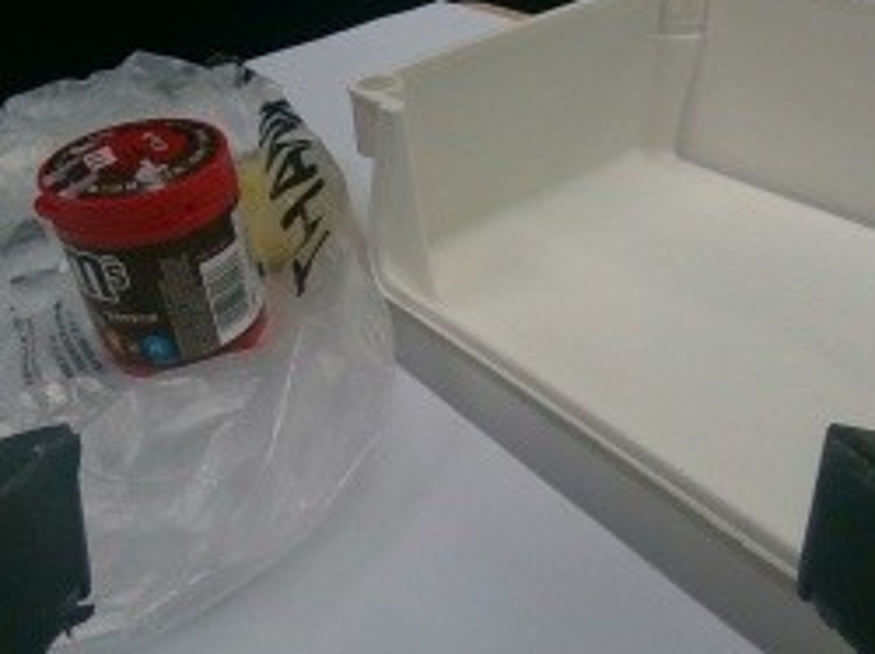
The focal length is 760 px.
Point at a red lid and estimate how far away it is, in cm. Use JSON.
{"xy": [141, 183], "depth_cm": 23.6}
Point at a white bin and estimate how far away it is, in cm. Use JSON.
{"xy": [719, 320], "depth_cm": 28.1}
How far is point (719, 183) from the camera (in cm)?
35.2
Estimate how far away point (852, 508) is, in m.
0.08
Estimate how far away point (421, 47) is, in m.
0.53
